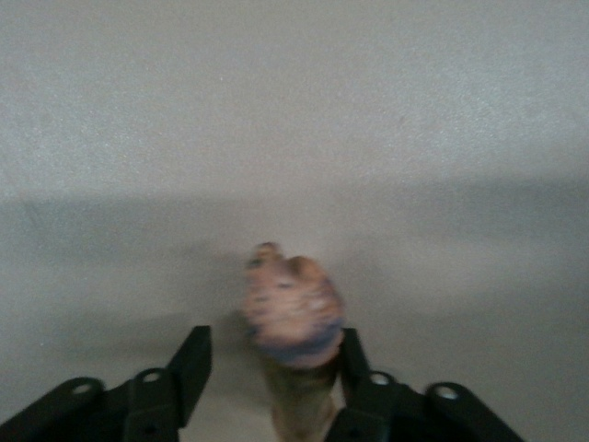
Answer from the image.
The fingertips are 16 mm off the table.
